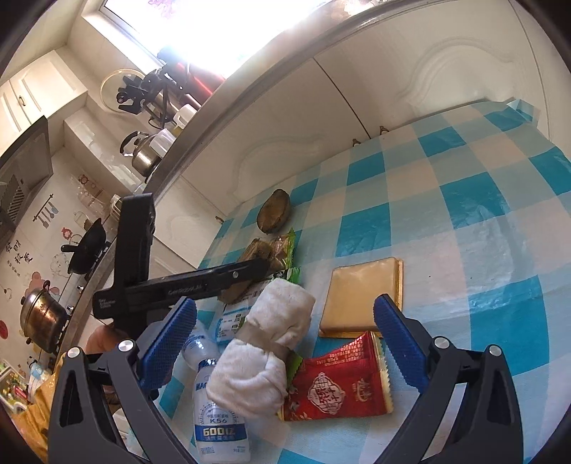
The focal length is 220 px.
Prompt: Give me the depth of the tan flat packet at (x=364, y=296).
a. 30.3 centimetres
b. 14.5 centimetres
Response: b.

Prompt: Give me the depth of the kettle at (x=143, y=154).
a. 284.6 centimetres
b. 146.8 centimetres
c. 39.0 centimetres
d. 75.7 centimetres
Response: d.

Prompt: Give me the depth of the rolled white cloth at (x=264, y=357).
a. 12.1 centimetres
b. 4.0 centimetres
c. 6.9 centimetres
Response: a.

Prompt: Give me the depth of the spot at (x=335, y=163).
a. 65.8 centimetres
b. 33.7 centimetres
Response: b.

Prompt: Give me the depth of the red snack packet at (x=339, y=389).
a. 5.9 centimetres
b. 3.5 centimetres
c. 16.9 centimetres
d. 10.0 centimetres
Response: d.

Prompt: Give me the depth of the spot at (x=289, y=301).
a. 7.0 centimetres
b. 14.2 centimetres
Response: b.

